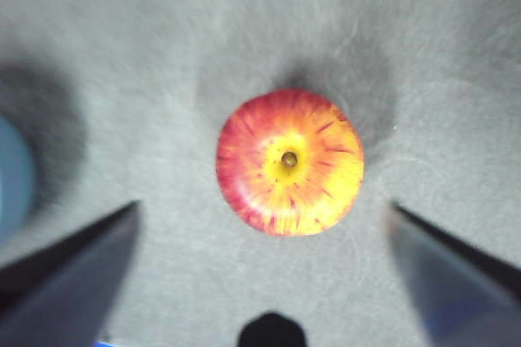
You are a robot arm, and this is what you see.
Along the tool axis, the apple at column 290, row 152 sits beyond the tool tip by 4.9cm.
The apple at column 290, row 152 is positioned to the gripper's right.
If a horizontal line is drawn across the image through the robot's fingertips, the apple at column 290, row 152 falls above it.
